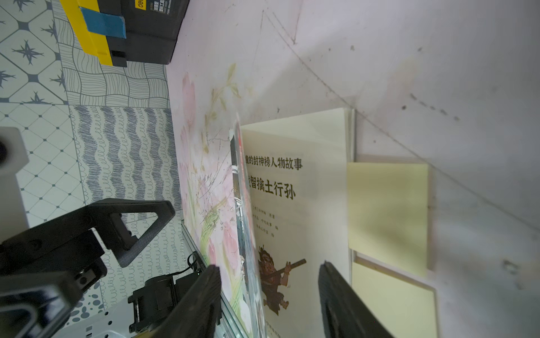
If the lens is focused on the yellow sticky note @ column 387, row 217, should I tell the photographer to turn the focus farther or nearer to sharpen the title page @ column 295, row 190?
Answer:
farther
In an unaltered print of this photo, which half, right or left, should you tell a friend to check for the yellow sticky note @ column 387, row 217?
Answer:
right
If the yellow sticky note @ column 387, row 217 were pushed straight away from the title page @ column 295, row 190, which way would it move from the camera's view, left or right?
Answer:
right
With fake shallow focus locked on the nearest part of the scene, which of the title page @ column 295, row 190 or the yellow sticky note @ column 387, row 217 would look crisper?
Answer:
the yellow sticky note
